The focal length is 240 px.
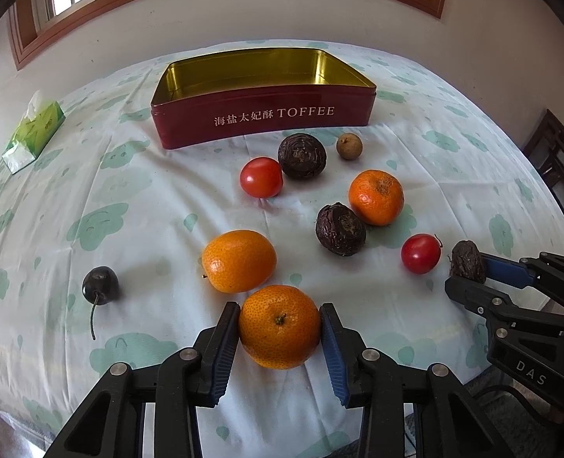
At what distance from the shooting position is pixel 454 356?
0.370 feet

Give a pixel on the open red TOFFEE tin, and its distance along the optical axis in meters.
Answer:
(261, 114), 0.214 meters

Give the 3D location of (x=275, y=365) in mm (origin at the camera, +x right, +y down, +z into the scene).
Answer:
(-3, 61, 96)

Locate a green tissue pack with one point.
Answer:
(34, 137)

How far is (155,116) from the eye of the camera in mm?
184

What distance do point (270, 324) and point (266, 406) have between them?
0.05 meters

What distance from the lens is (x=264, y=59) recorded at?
1.008 ft

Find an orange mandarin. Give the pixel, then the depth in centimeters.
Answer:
[280,327], 9.6 centimeters

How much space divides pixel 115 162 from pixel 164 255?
0.15 meters

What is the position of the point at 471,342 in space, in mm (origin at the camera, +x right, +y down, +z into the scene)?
(137, 77, 117)

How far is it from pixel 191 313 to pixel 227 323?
0.160 ft

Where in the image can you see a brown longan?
[349, 146]

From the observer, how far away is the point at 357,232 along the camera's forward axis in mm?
147

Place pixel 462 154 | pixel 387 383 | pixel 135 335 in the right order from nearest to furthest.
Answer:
1. pixel 387 383
2. pixel 135 335
3. pixel 462 154

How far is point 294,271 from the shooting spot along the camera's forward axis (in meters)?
0.15

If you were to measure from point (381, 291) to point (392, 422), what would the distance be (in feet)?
0.35

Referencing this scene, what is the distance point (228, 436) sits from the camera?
0.294 feet

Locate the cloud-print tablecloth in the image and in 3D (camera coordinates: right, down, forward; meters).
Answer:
(82, 225), at (-0.179, -0.008, 0.161)

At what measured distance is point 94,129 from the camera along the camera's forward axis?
25.7cm

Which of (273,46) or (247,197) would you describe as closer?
(247,197)

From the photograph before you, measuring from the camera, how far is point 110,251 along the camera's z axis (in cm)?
14.9

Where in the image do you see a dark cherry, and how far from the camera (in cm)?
[100, 285], 11.6 cm

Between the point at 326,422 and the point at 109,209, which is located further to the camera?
the point at 109,209
